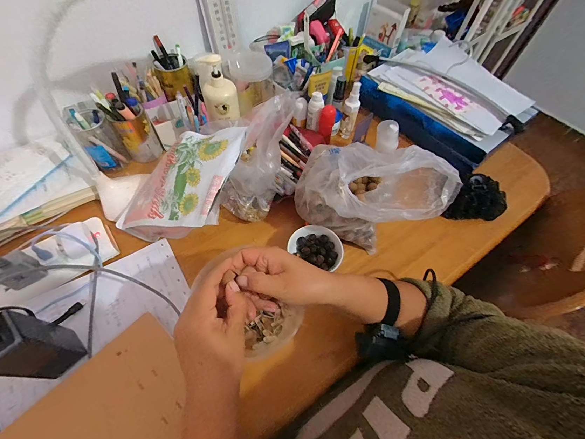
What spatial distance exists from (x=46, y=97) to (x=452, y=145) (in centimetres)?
77.5

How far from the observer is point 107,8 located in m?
0.561

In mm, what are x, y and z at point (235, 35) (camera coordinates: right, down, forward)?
(-140, -454, 658)

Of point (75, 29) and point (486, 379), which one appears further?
point (75, 29)

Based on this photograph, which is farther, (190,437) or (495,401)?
(190,437)

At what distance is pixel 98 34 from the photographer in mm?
578

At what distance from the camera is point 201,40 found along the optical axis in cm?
65.6

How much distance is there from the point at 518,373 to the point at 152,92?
77.1 cm

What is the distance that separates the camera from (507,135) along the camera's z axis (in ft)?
2.024

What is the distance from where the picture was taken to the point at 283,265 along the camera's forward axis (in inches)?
12.50

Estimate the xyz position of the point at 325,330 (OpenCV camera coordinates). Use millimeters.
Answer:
(55, 187, 449)

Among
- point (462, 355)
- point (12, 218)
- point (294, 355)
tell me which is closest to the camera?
point (462, 355)

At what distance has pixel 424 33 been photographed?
3.044 feet

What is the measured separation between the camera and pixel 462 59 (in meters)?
0.733

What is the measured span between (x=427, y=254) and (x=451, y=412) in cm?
33.8

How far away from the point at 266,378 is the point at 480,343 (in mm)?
294

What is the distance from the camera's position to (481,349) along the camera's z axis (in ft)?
0.970

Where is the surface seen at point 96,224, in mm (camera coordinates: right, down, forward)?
(-364, 10, 497)

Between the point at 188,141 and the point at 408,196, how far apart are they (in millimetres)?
392

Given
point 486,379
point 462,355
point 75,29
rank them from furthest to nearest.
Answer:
point 75,29, point 462,355, point 486,379

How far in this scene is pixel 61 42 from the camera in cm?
54.6

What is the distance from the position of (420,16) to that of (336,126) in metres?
0.642

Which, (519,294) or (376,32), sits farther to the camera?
(376,32)
